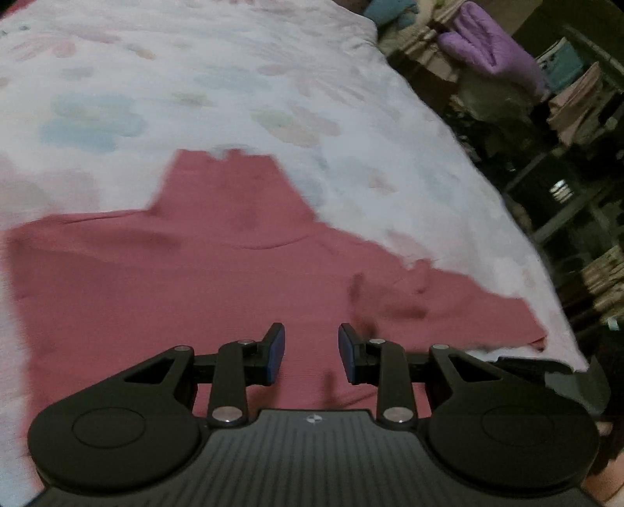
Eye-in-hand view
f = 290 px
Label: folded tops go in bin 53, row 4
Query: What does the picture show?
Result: A black two-fingered gripper is held over a pink long-sleeved garment lying on a floral bed cover, with a cluttered rack of fabrics in the background.
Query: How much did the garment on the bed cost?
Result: The photo can't tell me what it cost.
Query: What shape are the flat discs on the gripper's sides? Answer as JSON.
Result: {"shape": "round"}
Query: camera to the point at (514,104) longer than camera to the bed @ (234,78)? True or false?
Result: True.
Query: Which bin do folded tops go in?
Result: Folded tops go in bin 53.
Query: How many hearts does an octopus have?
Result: Three hearts
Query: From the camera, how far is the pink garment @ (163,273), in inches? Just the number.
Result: 7.8
